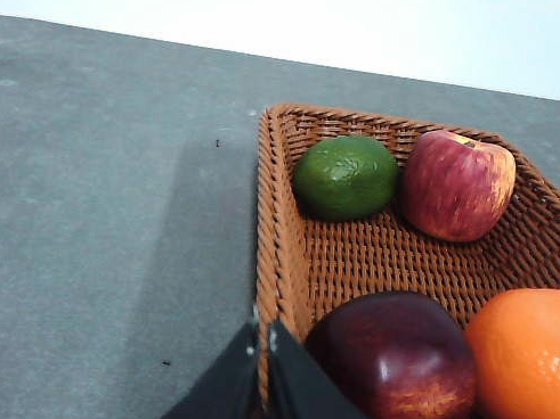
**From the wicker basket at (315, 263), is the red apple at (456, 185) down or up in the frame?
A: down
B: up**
B

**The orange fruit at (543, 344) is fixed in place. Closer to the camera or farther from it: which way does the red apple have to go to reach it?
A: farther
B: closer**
B

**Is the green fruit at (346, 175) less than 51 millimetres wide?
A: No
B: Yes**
A

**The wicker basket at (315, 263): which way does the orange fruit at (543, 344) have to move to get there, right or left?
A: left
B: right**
A

